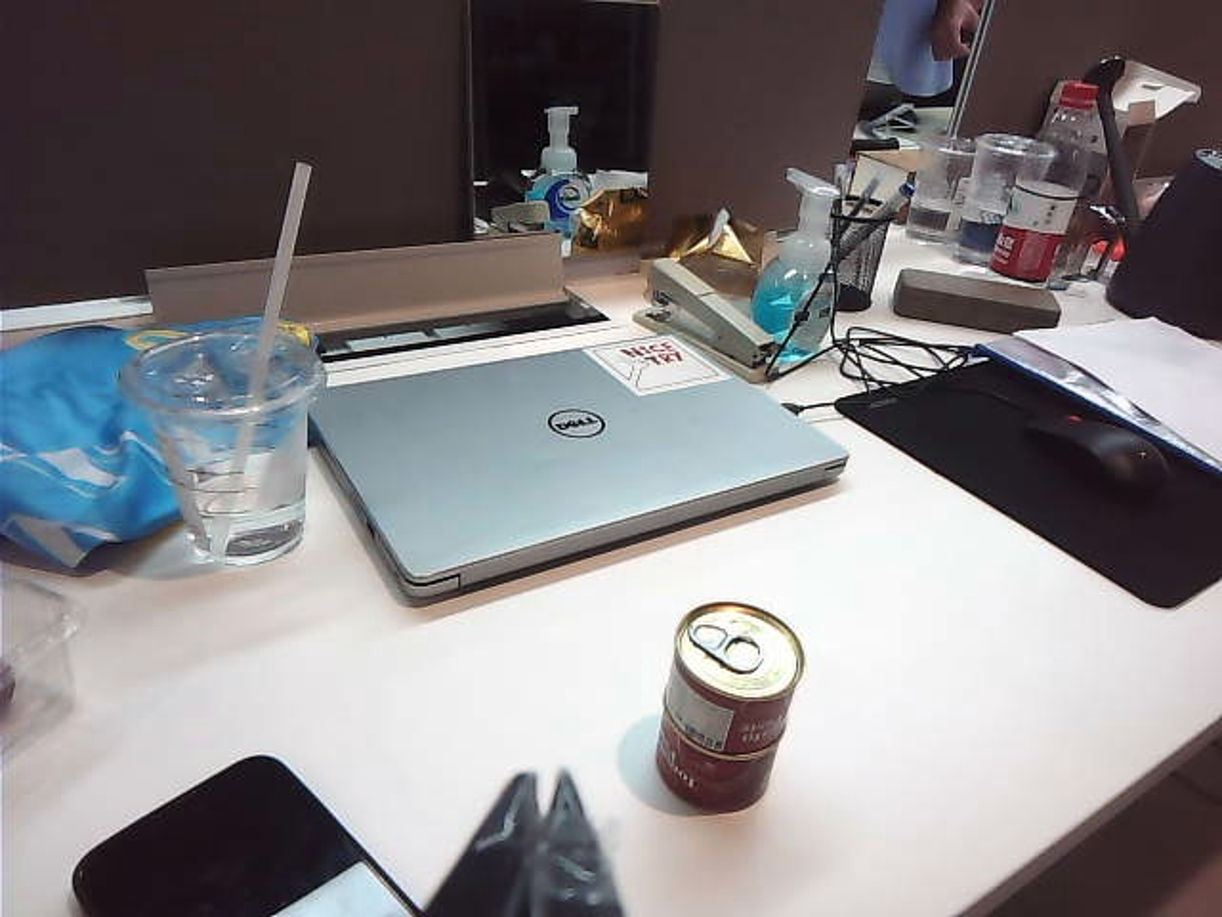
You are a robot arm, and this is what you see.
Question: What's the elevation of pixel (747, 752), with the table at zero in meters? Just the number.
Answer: 0.04

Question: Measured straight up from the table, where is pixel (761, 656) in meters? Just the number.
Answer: 0.07

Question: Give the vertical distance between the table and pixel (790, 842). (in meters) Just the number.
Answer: 0.00

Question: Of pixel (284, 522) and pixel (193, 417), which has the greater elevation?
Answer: pixel (193, 417)

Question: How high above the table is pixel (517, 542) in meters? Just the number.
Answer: 0.02

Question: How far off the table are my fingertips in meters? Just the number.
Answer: 0.25

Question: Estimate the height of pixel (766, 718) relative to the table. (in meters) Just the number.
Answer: 0.06

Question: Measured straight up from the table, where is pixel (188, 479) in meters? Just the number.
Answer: 0.06

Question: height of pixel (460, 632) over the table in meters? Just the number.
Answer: 0.00

